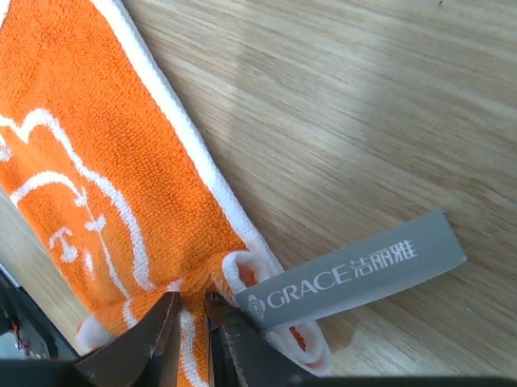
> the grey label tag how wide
1.5 centimeters
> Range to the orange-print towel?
15.9 centimeters
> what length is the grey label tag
5.5 centimeters
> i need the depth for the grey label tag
9.7 centimeters
